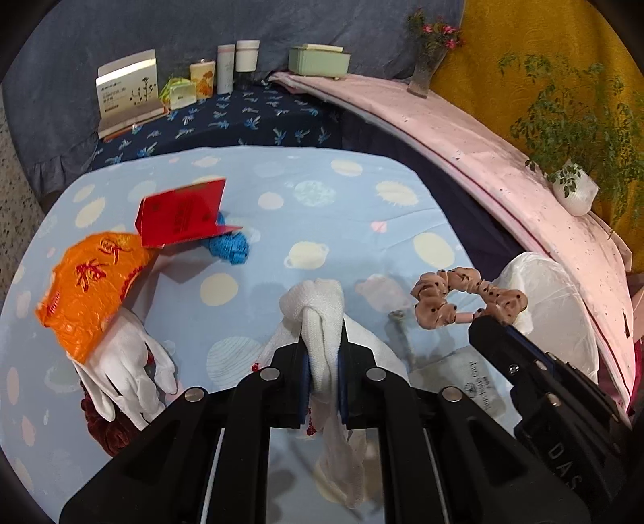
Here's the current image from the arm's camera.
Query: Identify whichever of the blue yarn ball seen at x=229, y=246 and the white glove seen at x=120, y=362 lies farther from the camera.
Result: blue yarn ball
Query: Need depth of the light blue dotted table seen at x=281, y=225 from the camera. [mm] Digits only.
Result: 256
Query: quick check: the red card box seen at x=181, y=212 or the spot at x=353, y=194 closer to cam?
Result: red card box seen at x=181, y=212
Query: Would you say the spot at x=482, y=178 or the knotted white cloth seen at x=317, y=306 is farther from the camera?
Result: spot at x=482, y=178
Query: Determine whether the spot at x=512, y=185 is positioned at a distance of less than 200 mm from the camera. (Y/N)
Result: N.
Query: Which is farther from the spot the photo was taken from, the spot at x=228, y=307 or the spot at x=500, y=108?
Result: spot at x=500, y=108
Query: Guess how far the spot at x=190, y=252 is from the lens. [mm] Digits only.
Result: 218
